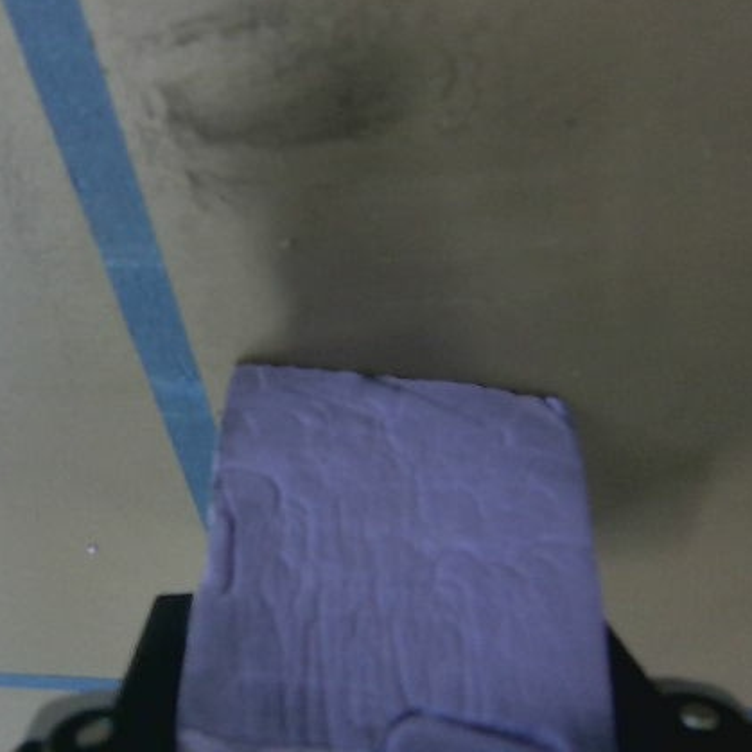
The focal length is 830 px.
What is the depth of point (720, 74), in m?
0.101
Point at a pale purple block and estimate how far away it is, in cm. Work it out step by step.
Pixel: (397, 600)
Edges: (209, 559), (593, 559)
Size in pixels = 593 - 209 = 384 px
Real size ≈ 5.5 cm
Distance from the camera = focal length · real size / size in pixels = 830 · 5.5 / 384 = 11.9 cm
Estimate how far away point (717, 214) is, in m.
0.115
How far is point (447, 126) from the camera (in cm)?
11.0
